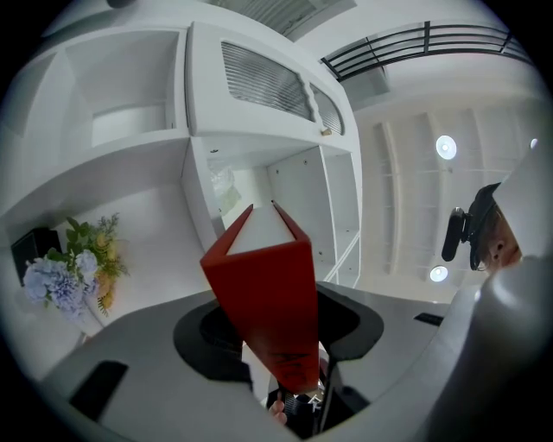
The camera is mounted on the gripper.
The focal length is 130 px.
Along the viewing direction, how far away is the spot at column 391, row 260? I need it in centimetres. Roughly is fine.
324 cm

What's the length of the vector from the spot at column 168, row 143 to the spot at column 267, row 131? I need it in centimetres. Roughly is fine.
15 cm

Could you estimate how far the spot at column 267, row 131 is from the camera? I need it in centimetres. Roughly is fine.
19 cm

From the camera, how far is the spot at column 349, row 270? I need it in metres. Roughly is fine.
0.72 m

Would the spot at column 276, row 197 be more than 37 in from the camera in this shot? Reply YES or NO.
NO

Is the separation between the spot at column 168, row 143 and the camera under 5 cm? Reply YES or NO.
NO

